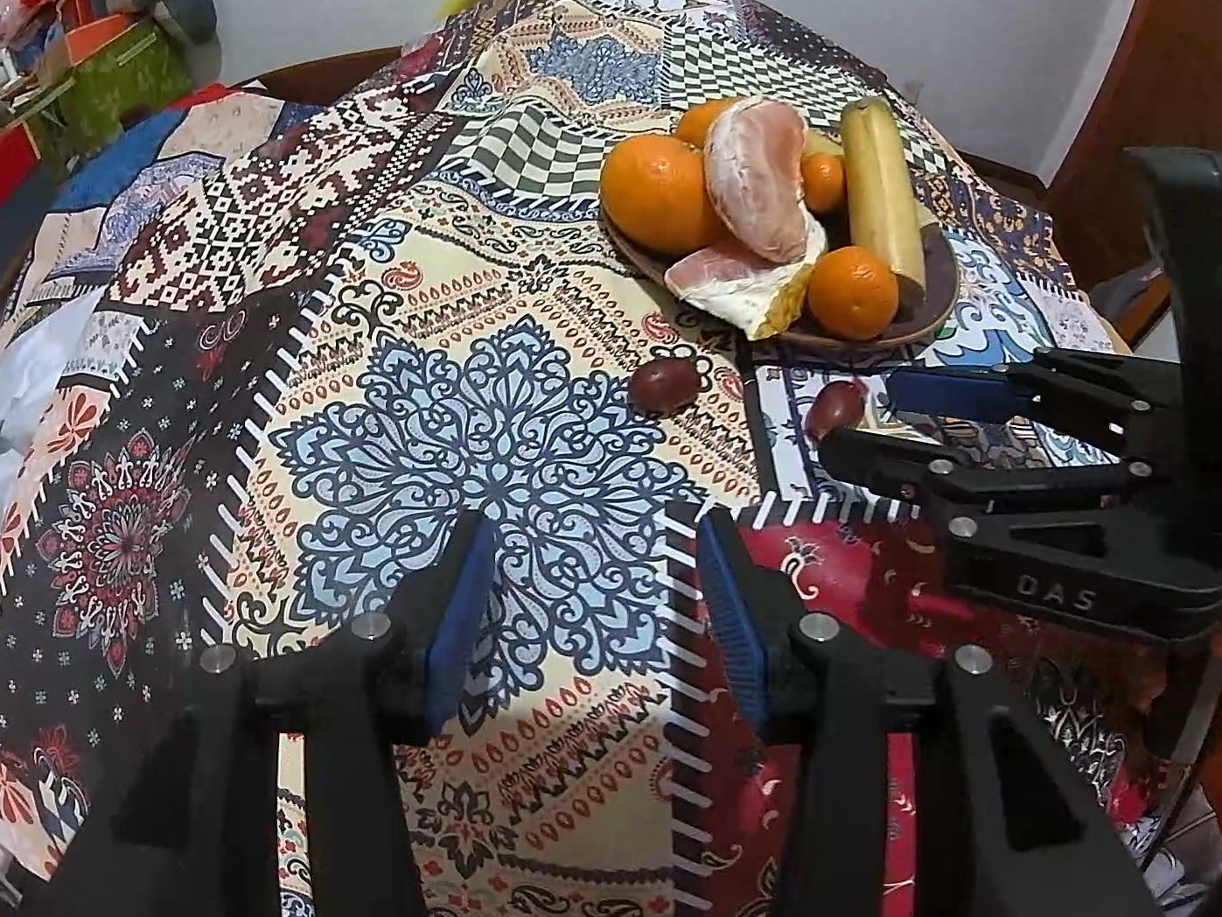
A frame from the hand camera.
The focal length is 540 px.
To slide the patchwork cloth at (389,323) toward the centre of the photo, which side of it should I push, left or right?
left
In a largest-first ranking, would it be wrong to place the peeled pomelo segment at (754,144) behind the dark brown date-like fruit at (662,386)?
yes
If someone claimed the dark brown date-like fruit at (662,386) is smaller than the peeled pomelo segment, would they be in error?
no
